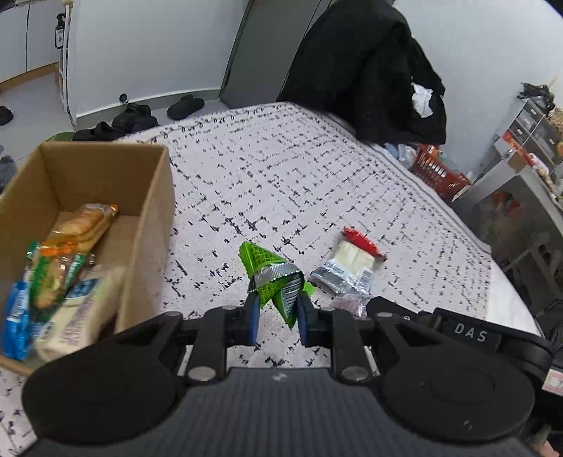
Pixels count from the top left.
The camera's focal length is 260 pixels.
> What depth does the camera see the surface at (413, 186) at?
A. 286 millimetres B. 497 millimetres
B. 497 millimetres
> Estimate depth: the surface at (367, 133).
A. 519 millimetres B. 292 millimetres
A. 519 millimetres
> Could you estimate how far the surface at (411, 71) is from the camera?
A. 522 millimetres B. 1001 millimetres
A. 522 millimetres
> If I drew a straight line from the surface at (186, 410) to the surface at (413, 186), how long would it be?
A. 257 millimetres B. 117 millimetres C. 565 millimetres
C. 565 millimetres
